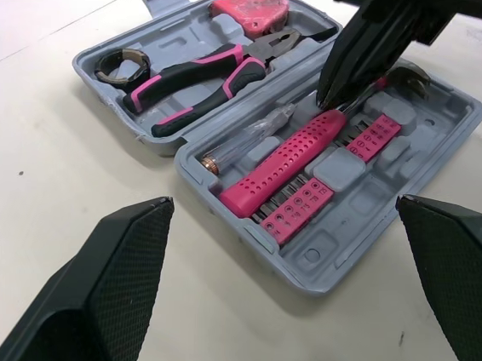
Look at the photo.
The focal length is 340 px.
### Which side of the image, right or left, is farther from the tool case at [317, 258]?
Left

### Which side edge, right or left, could the tool case at [317, 258] reach with the shorter sideways trip?
Right

